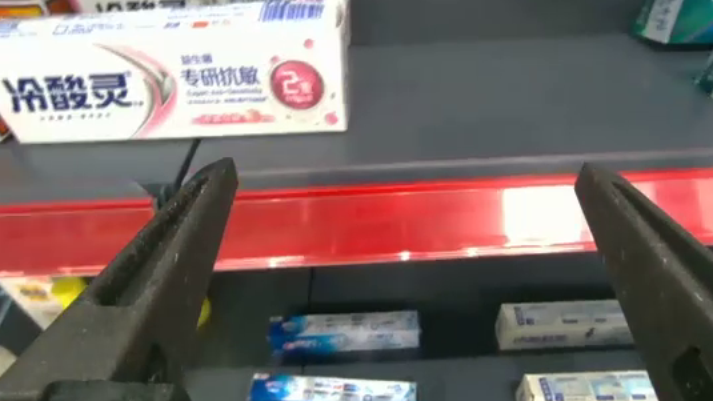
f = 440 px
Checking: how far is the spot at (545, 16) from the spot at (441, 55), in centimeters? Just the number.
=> 12.0
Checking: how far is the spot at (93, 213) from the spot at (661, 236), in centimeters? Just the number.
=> 23.7
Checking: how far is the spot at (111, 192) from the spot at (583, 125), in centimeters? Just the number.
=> 25.6
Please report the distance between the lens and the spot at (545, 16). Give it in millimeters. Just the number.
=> 364
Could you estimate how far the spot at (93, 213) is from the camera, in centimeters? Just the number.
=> 22.1
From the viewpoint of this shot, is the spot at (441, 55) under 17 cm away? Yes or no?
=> no
